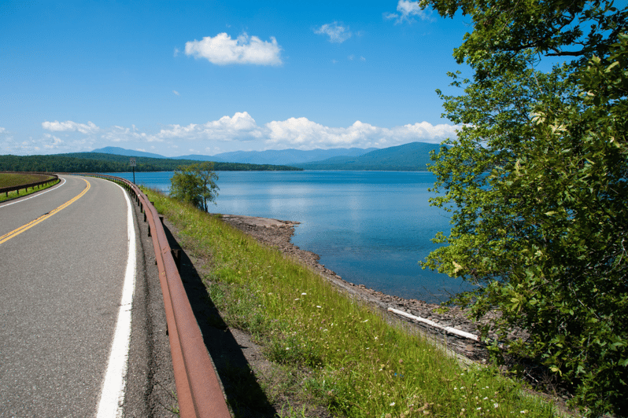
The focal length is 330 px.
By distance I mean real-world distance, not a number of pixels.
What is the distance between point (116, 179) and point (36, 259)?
44237 millimetres

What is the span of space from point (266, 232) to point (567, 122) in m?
31.7

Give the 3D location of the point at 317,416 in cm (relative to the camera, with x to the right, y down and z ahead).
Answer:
(3, 187, 293)

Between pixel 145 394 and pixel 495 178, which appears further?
pixel 495 178

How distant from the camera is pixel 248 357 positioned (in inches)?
145

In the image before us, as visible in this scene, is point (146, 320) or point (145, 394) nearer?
point (145, 394)

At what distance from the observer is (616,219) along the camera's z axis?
391cm

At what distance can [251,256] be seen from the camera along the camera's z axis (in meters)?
9.22

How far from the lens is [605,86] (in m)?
4.21

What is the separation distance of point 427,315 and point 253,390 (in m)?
12.5

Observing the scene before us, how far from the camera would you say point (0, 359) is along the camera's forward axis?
3.34m

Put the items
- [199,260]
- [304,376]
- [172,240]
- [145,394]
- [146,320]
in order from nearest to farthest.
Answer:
[145,394] → [304,376] → [146,320] → [199,260] → [172,240]

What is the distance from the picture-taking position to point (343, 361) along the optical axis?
152 inches

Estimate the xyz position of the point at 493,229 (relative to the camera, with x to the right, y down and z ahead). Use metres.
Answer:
(4.90, 0.57, 8.89)

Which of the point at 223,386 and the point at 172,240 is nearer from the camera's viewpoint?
the point at 223,386

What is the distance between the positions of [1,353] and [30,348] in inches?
9.1

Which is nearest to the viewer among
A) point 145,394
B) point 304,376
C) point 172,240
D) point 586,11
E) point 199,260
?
point 145,394

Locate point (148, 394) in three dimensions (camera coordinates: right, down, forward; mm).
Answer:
(-1455, 1635, 2855)

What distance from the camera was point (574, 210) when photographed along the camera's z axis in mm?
4371

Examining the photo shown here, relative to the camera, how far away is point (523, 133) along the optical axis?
17.9 ft

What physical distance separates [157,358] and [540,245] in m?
5.10

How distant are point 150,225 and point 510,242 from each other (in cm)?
925

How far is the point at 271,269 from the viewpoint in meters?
8.41
